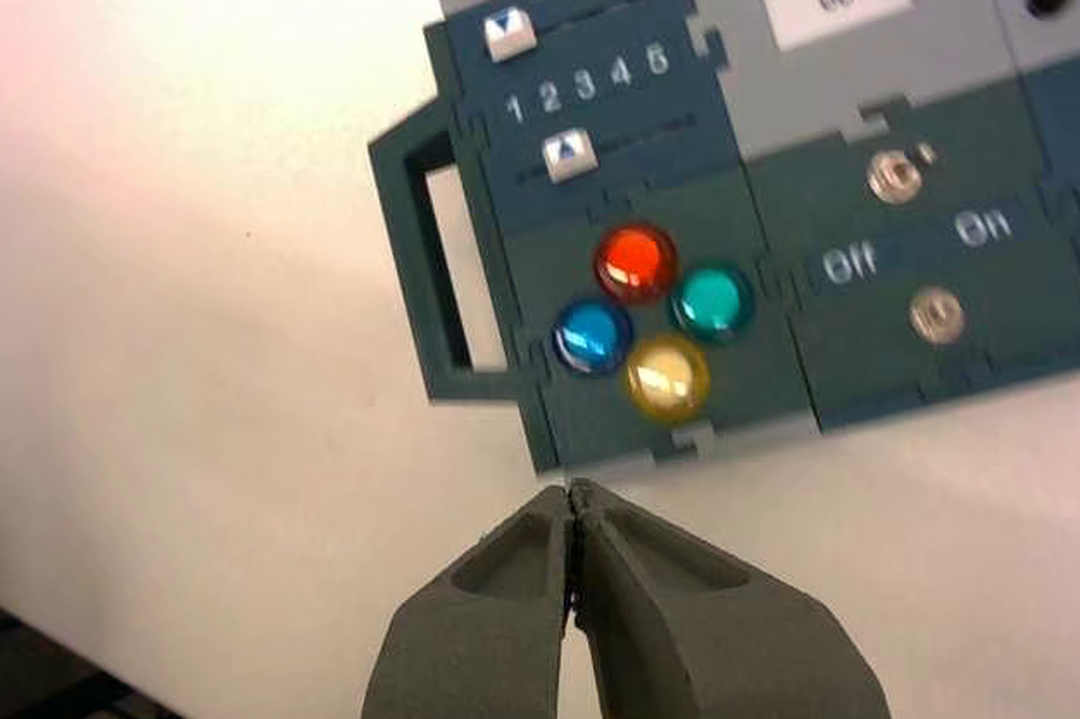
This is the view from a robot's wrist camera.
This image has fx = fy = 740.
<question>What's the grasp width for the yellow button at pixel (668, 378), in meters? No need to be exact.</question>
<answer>The yellow button at pixel (668, 378): about 0.03 meters.</answer>
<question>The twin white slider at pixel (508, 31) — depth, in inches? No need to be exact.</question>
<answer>11 inches, roughly.</answer>
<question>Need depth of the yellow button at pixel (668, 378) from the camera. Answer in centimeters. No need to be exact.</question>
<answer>I'd estimate 28 centimeters.</answer>
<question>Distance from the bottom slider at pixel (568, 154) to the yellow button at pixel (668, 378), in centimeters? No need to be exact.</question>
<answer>Straight line: 9 centimeters.</answer>
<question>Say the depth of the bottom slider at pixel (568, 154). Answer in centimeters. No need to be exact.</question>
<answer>I'd estimate 28 centimeters.</answer>
